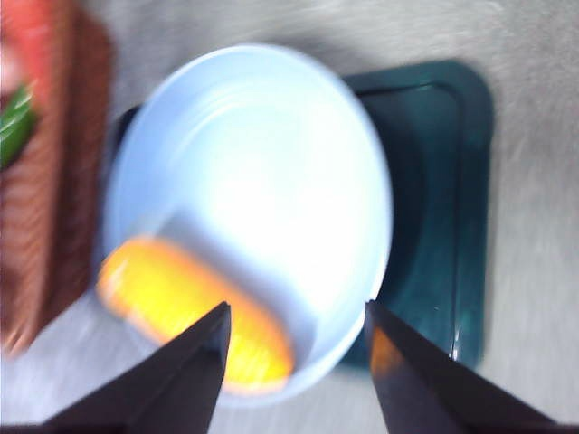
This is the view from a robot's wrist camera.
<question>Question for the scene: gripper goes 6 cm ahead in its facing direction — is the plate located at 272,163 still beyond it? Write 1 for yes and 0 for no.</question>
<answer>1</answer>
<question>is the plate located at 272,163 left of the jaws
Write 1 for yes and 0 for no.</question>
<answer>1</answer>
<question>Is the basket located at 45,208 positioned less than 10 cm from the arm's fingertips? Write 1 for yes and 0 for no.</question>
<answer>0</answer>
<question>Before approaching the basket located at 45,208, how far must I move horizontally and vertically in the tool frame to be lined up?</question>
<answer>16.9 cm to the left / 2.3 cm down</answer>
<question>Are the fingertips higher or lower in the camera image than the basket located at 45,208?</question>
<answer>lower</answer>
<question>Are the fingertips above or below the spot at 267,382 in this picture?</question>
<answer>above</answer>
